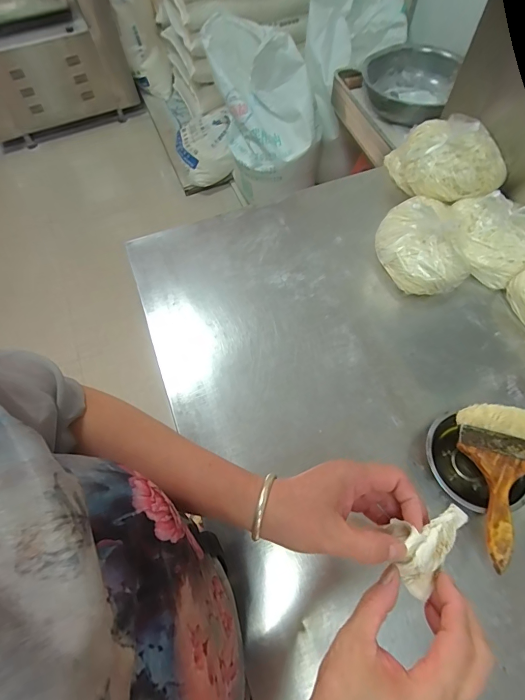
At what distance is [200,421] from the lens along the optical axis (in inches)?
23.65

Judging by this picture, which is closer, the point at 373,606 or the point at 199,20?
the point at 373,606

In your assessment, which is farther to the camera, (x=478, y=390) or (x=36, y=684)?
(x=478, y=390)

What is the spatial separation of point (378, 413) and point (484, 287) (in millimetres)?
337

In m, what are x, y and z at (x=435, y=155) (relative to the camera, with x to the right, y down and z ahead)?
(0.339, -0.382, 0.721)

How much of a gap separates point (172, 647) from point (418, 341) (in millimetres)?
591

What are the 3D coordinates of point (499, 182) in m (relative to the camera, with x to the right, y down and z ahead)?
(0.459, -0.324, 0.712)

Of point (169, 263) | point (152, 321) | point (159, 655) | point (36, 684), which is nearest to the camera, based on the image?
point (36, 684)

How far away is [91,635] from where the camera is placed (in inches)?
5.27

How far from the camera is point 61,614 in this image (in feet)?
0.441

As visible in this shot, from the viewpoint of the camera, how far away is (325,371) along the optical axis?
25.12 inches

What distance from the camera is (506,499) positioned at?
48.4 centimetres

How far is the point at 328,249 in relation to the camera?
0.753 metres

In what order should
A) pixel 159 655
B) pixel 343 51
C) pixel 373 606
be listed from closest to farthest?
pixel 159 655 < pixel 373 606 < pixel 343 51

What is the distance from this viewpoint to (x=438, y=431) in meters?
0.557

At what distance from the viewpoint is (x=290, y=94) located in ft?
4.401

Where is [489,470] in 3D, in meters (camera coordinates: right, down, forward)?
(0.309, 0.164, 0.504)

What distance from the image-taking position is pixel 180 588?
218 mm

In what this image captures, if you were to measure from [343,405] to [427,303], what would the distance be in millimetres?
262

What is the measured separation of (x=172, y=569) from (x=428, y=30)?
1.935 m

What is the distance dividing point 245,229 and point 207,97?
1.558 metres

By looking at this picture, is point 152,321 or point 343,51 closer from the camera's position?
point 152,321

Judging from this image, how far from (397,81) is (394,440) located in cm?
140.8
